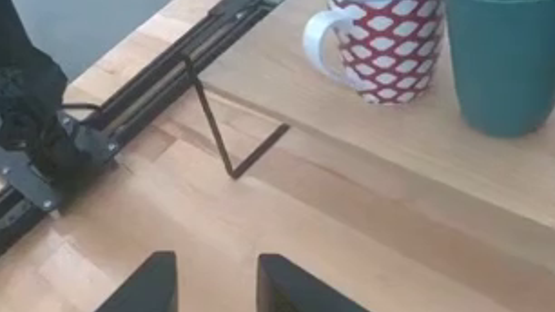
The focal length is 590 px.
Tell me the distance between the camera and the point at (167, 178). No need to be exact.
70 centimetres.

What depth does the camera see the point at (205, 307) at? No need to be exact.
57 centimetres.

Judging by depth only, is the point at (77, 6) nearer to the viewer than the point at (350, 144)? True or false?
False.

